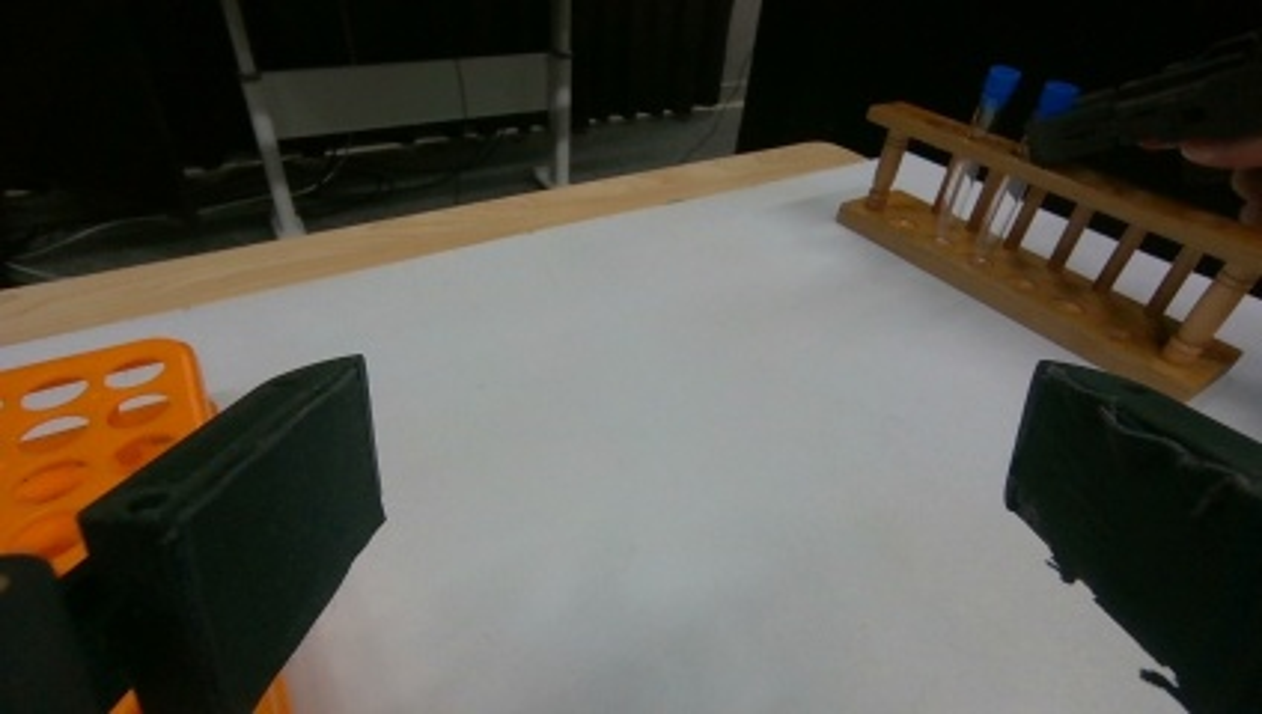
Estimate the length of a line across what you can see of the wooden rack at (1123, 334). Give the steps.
True span ~ 9.0 cm
Opposite edges: (1022, 323), (1077, 169)
Span in the image = sqrt((1077 - 1022)**2 + (323 - 169)**2) = 164 px
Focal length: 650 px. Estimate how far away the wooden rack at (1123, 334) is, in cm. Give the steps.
Distance from the camera = focal length * true span / span in the image = 650 * 9.0 / 164 = 35.7 cm
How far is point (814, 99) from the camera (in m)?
1.340
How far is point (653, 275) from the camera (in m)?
0.401
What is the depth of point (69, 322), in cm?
34.8
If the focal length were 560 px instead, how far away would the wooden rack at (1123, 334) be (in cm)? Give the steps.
Distance from the camera = focal length * true span / span in the image = 560 * 9.0 / 164 = 30.7 cm
